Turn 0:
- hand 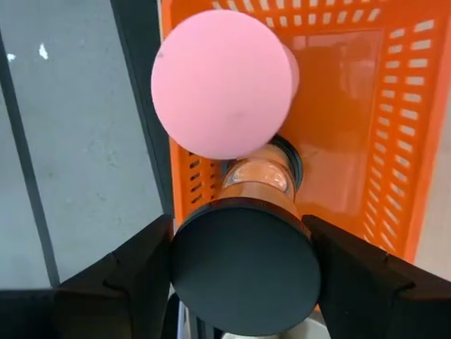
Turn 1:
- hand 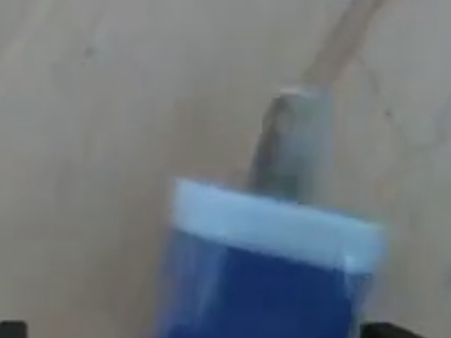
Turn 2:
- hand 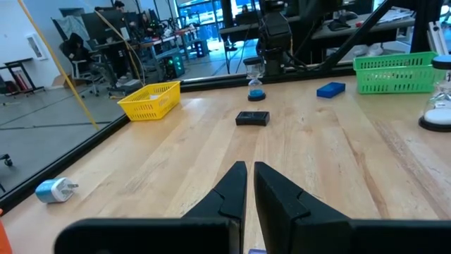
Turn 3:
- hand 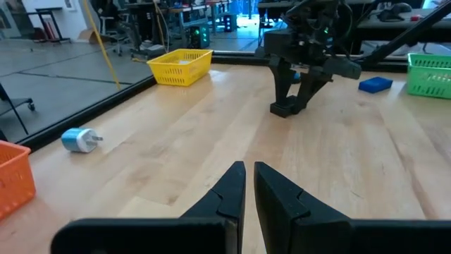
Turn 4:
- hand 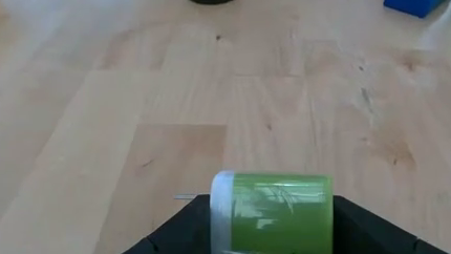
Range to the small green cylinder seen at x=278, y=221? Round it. ~8 centimetres.
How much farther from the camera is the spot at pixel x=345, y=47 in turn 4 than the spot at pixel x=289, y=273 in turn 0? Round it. 15 centimetres.
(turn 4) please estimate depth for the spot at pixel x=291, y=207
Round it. ~8 centimetres.
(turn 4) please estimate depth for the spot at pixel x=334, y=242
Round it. ~10 centimetres.
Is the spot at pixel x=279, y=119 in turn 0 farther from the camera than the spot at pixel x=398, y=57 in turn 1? No.
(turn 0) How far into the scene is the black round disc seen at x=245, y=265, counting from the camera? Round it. ~8 centimetres.
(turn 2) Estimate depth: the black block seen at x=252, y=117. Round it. ~44 centimetres.
